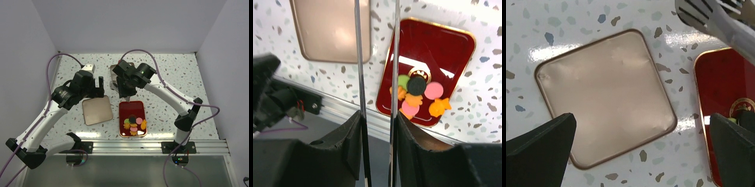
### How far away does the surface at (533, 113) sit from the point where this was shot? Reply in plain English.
Along the camera's viewing axis, the surface at (533, 113) is 386 mm out.

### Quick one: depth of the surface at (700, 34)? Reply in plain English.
Along the camera's viewing axis, the surface at (700, 34) is 390 mm out.

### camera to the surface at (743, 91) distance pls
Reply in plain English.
The distance between the lens and the surface at (743, 91) is 399 mm.

